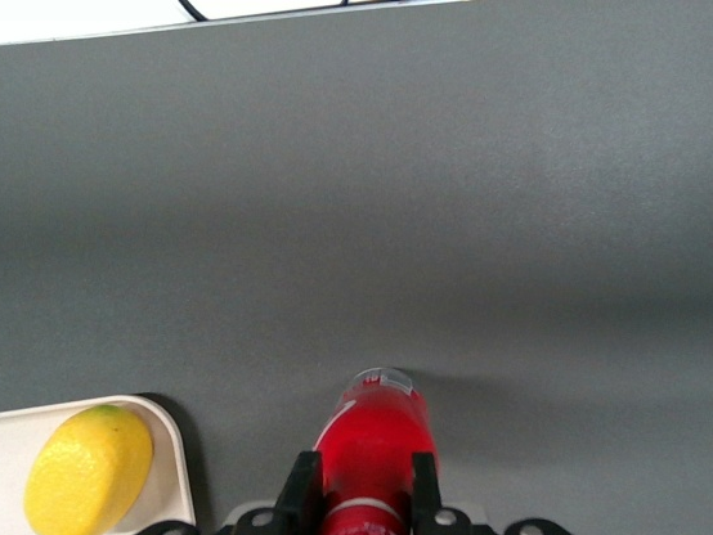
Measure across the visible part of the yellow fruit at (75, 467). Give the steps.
Real span: about 5.3 cm
Opposite edges: (45, 444), (128, 506)
Span in the image = sqrt((128 - 45)^2 + (506 - 444)^2) = 104 px
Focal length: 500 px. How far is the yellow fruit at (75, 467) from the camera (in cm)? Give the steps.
Depth = focal length * real span / span in the image = 500 * 5.3 / 104 = 25.5 cm
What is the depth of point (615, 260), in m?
0.30
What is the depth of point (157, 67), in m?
0.30
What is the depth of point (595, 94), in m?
0.30
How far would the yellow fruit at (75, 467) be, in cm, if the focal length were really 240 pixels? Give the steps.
Depth = focal length * real span / span in the image = 240 * 5.3 / 104 = 12.2 cm
